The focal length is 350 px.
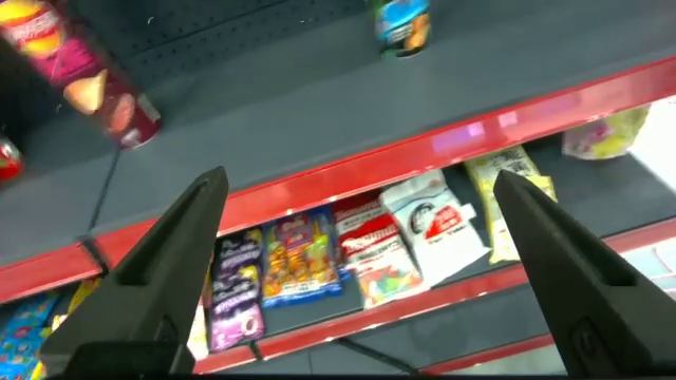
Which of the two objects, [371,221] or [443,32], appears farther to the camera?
[371,221]

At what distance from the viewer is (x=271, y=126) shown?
0.398 meters

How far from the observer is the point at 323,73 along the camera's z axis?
17.42 inches

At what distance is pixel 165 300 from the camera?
0.079 metres

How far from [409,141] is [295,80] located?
20.2 cm

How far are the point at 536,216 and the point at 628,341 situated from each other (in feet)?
0.130

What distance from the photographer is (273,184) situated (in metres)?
0.335

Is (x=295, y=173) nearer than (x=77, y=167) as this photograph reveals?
Yes

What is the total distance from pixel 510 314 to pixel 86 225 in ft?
3.256

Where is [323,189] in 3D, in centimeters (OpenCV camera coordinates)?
(-1.4, -0.7, 33.9)

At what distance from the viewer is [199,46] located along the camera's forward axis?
520mm

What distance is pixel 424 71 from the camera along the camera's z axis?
38.9 centimetres

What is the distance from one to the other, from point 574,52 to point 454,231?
391 millimetres

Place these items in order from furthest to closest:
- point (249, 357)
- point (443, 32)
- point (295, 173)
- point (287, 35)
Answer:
point (249, 357), point (287, 35), point (443, 32), point (295, 173)

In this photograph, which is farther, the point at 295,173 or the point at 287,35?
the point at 287,35

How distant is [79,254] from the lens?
0.365 m

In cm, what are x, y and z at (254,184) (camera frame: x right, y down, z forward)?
(-8.3, -1.2, 34.1)

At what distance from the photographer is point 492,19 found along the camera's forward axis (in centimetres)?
41.9

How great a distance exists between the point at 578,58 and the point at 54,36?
52.2cm

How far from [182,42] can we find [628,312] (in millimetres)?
587

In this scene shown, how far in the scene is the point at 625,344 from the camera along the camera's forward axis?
68 millimetres

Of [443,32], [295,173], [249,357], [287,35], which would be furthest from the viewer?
[249,357]

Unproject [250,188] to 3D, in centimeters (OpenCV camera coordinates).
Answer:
(-8.6, -0.8, 33.9)
